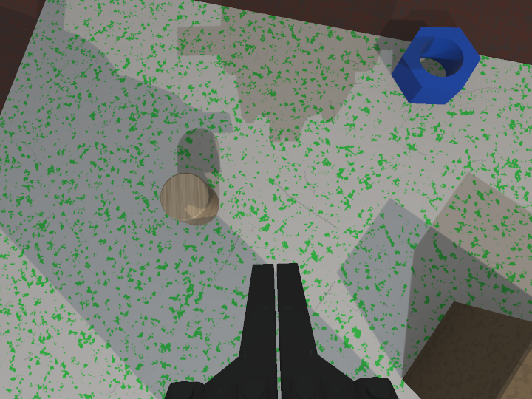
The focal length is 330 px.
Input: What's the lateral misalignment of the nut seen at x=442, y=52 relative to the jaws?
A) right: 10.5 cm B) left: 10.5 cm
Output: A
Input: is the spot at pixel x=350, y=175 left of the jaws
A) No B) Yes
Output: A
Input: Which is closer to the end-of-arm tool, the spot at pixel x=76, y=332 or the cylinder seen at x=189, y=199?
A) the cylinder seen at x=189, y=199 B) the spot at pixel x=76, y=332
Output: A
